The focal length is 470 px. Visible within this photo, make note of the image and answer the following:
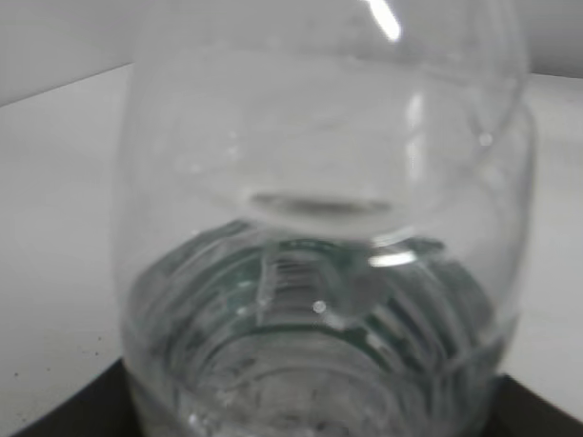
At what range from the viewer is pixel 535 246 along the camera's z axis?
22.8cm

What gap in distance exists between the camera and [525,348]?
0.168m

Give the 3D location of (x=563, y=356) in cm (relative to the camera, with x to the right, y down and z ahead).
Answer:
(9.6, 4.9, 16.7)

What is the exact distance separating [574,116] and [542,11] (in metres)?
0.141

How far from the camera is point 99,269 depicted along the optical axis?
215mm

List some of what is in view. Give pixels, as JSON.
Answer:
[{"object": "clear bottle", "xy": [326, 251]}]

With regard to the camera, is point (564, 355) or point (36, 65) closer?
point (564, 355)

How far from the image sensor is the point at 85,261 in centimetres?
21.9

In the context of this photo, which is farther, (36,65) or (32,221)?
(36,65)

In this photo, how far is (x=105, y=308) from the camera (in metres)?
0.195

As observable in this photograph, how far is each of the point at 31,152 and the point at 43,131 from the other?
0.031 metres

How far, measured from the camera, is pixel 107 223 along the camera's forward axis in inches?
9.71

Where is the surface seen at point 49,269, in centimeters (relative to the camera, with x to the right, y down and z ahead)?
(-10.9, 2.3, 21.1)

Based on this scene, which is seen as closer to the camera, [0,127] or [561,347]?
[561,347]

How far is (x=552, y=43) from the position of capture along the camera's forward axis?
504 mm

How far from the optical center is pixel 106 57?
1.505 ft

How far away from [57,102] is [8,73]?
5.6 centimetres

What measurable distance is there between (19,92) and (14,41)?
0.041 m
